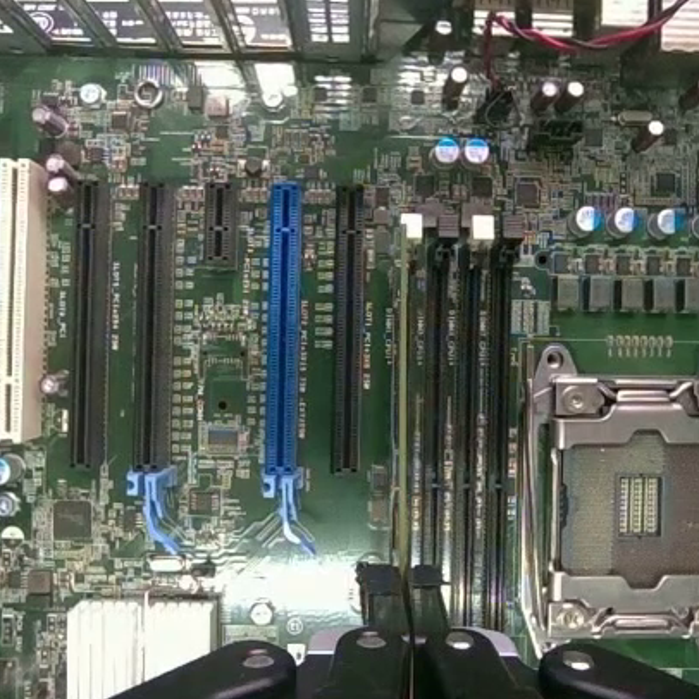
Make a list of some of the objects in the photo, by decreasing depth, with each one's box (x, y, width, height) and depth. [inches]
- black PCIe slot: [482, 239, 36, 391]; 8.6 in
- black PCIe slot: [332, 186, 33, 287]; 8.5 in
- black PCIe slot: [451, 244, 36, 381]; 8.5 in
- black PCIe slot: [420, 238, 33, 328]; 8.4 in
- black PCIe slot: [134, 184, 42, 284]; 8.4 in
- black RAM slot: [203, 182, 35, 87]; 8.3 in
- black PCIe slot: [69, 181, 43, 287]; 8.2 in
- blue PCIe slot: [262, 182, 50, 369]; 8.1 in

